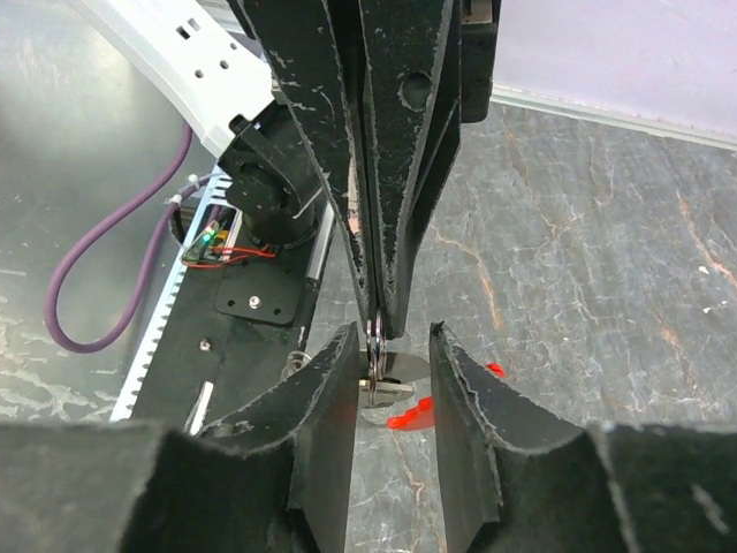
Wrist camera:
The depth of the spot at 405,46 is 11.3 centimeters.
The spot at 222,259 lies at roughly 44.7 centimeters from the camera.
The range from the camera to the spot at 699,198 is 53.5 centimeters.
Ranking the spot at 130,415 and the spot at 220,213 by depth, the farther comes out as the spot at 220,213.
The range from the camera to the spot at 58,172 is 48.8 centimeters.
